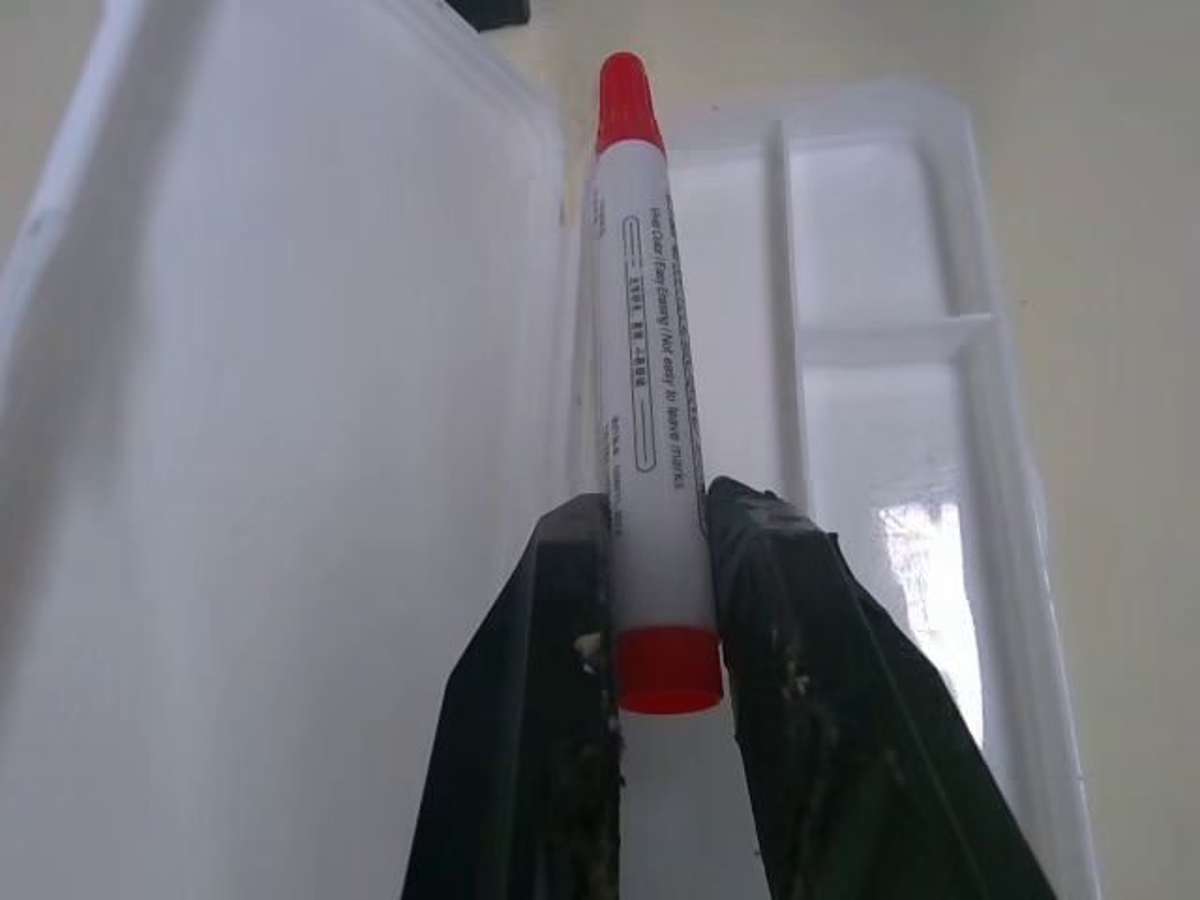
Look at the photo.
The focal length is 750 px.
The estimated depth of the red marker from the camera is 10.4 cm.
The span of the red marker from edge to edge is 1.3 cm.
